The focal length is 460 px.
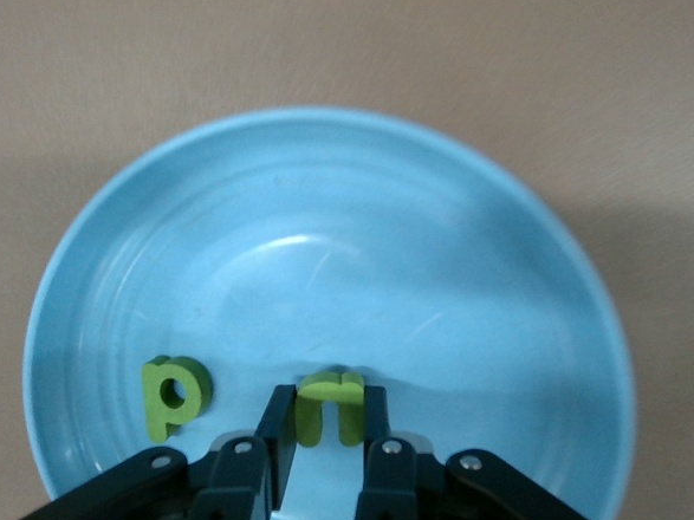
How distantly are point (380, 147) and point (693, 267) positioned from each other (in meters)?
0.116

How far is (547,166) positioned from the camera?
15.4 centimetres

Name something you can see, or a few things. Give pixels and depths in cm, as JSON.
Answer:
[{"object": "yellow-green foam letter", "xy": [174, 397], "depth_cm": 17.5}, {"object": "blue plate", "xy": [543, 275], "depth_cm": 14.2}]

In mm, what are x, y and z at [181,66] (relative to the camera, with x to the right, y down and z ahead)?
(-59, -69, 162)

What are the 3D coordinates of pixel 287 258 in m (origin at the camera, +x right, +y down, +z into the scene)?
(-0.021, -0.001, 0.164)

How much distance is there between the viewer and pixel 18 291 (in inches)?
7.24

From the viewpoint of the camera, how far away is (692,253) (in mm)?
153

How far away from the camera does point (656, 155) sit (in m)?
0.149

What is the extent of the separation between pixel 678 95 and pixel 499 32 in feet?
0.202

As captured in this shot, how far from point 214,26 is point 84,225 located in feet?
0.264

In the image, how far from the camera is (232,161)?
0.151 meters

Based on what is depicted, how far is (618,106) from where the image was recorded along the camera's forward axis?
14.8 cm

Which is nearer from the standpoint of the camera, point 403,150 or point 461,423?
point 403,150

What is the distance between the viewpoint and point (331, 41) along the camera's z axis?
0.155m

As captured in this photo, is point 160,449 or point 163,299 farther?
point 163,299

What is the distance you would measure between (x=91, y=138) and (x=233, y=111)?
0.055 m

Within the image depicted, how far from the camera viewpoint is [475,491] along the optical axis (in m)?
0.101

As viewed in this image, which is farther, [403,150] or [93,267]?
[93,267]
